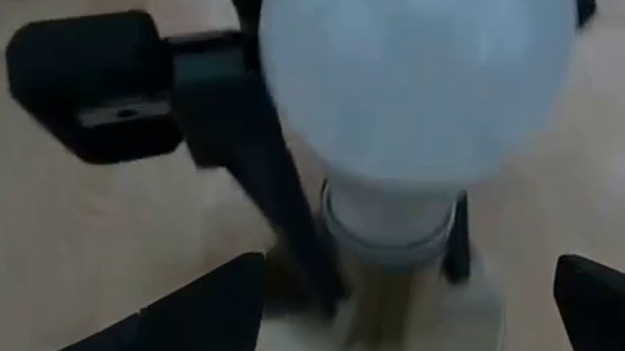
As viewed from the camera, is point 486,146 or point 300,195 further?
point 300,195

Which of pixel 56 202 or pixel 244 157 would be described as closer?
pixel 244 157

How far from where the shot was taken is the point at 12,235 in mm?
223

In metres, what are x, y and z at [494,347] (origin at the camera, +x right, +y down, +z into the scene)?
(0.070, 0.066, 0.177)

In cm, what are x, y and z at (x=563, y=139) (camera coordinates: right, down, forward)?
(13.8, -2.0, 25.1)

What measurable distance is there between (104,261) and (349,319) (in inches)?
4.32

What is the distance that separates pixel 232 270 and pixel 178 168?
0.519 feet

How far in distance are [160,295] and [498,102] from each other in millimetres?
163

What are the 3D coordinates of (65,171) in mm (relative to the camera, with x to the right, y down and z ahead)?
(-119, -2, 247)

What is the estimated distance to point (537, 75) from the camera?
3.28 inches

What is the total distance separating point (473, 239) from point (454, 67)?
0.483ft

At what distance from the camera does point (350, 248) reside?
135 millimetres

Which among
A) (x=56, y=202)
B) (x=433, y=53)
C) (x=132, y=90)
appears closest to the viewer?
(x=433, y=53)

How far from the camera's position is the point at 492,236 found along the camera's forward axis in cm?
21.2

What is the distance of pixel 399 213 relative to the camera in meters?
0.111

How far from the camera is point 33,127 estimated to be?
268 mm

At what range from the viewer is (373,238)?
5.05 inches

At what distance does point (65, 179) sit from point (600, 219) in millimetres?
257

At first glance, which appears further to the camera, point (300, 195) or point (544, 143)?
point (544, 143)

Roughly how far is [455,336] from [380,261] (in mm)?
71

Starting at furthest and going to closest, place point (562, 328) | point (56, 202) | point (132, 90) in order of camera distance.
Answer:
1. point (56, 202)
2. point (562, 328)
3. point (132, 90)

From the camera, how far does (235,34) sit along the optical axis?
0.150m

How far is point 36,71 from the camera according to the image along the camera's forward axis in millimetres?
133
